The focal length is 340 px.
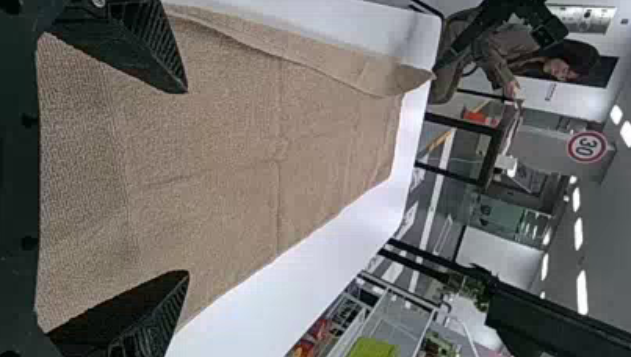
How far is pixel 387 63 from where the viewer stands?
616 millimetres

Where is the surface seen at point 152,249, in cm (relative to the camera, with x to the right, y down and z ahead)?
(-14.8, 6.5, 31.2)

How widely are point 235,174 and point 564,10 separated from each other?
7873 millimetres

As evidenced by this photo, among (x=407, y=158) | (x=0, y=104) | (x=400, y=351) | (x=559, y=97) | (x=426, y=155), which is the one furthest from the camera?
(x=559, y=97)

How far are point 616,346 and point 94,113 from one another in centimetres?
241.2

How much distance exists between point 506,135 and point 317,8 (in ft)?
6.00

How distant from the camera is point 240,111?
354mm

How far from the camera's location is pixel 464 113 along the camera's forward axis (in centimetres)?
520.9

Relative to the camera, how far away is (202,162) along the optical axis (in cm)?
33.1

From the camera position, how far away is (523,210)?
952.8 centimetres

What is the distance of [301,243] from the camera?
54.8 cm

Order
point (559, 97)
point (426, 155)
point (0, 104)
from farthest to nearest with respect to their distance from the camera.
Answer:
point (559, 97), point (426, 155), point (0, 104)

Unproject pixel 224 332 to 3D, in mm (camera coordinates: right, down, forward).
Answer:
(-119, 202, 444)

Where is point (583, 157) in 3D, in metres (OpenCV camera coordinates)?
(3.735, -0.296, 4.600)

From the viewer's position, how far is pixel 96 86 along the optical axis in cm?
23.5

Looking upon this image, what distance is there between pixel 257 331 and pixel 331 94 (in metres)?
0.37

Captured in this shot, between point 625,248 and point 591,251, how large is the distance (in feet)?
4.86

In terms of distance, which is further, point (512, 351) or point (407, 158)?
point (512, 351)

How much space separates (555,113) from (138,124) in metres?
8.71

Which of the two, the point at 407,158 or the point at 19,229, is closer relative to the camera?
the point at 19,229

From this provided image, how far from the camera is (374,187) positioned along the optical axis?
75.5 centimetres

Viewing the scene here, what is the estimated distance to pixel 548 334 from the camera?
5.924ft

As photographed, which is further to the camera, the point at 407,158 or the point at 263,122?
the point at 407,158
